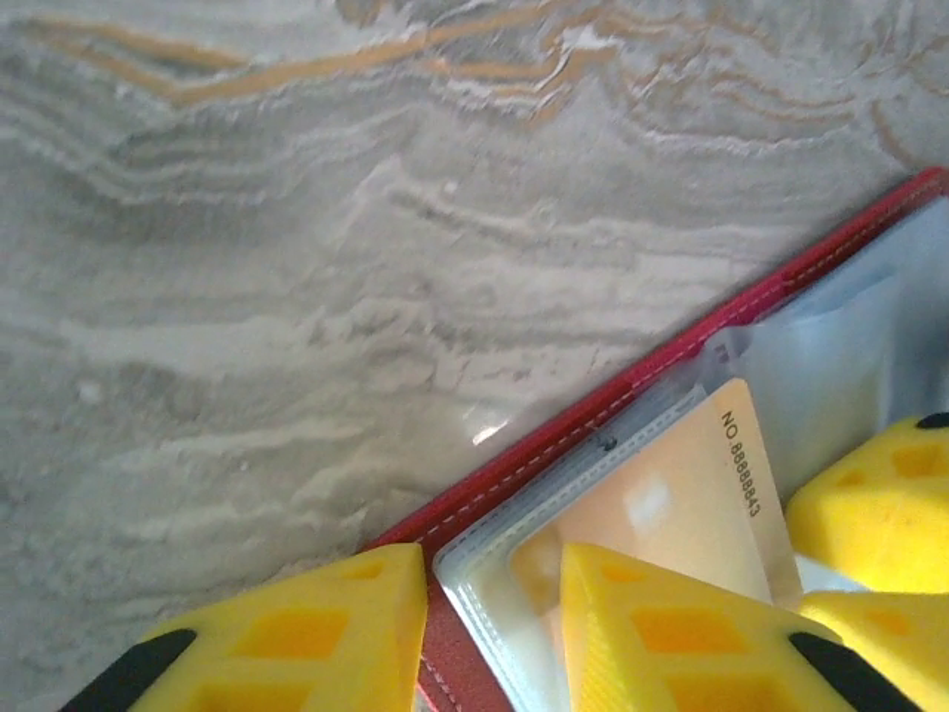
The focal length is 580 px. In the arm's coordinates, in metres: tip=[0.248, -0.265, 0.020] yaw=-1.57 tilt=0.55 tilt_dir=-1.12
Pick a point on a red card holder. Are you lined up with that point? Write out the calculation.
Red card holder: pixel (455, 681)
Going straight down, the gripper lands at: (490, 575)
Gap right in the image ≈ -0.005 m
Gap up in the image ≈ -0.021 m
Image right, in the arm's axes = (cos(yaw), sin(yaw)) = (cos(-1.57), sin(-1.57)) = (0.001, -1.000)
Image up, in the arm's axes = (-sin(yaw), cos(yaw)) = (1.000, 0.001)
Move = gap right · image right + gap up · image up = -0.005 · (0.001, -1.000) + (-0.021) · (1.000, 0.001) = (-0.021, 0.005) m
Target = tip + move = (0.248, -0.265) + (-0.021, 0.005) = (0.227, -0.260) m
Length of the move = √((-0.021)² + 0.005²) = 0.022 m
Lined up (within 0.02 m)? 0.022 ≥ 0.02, so no
